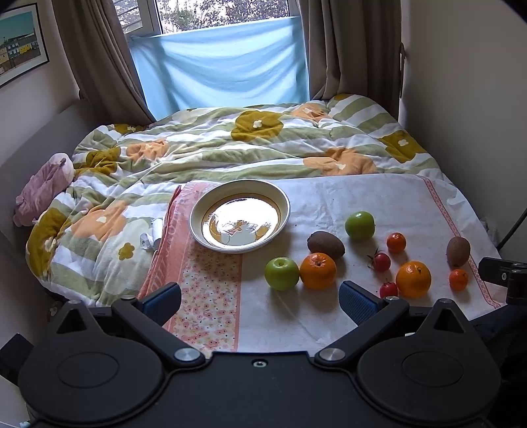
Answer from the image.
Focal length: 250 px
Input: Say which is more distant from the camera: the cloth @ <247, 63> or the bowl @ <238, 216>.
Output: The cloth
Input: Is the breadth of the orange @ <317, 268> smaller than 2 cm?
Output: Nope
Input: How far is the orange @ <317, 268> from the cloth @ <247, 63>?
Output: 153.8 cm
